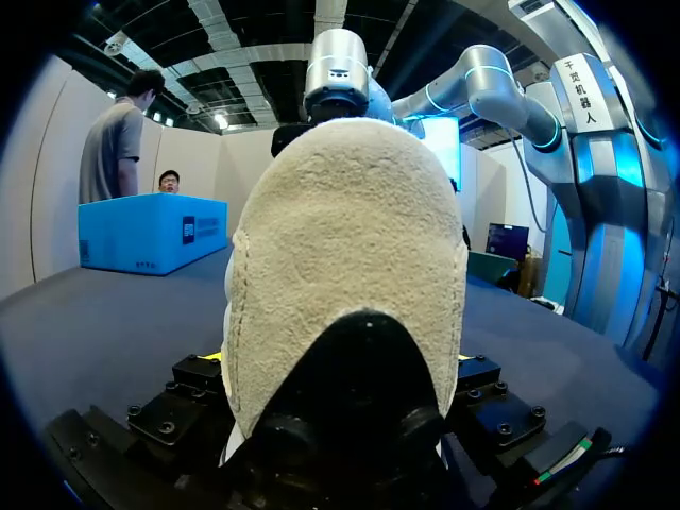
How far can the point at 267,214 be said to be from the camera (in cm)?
6.7

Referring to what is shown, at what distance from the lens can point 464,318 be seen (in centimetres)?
24.1

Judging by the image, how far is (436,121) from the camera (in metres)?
1.488

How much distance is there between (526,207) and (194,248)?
3251 mm

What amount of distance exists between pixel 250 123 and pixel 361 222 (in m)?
5.562

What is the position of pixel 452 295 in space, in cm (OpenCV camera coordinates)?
(3.6, 1.1, 6.4)

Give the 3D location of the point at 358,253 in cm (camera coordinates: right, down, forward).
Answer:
(0.6, -0.2, 6.2)

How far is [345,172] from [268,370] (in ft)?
0.206

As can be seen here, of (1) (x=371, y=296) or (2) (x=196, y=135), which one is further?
(2) (x=196, y=135)

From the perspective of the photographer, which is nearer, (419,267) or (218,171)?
(419,267)

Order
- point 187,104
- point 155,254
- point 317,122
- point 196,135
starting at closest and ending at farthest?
1. point 317,122
2. point 155,254
3. point 196,135
4. point 187,104

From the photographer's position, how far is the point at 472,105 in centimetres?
32.9

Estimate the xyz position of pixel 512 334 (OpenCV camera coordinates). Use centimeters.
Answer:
(19.9, 8.5, 18.9)

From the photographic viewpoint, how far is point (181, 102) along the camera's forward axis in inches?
126.09

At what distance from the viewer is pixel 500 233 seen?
204.0 centimetres

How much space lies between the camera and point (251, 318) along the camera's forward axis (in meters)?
0.061

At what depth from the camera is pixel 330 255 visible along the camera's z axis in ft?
0.204

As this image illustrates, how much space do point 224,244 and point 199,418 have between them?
0.660 metres

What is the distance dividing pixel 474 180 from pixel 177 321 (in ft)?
9.139

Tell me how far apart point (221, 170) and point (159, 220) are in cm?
243.8

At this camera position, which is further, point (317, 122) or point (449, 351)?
point (317, 122)

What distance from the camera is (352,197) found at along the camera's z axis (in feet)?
0.212

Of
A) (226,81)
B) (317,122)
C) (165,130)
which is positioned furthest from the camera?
(226,81)
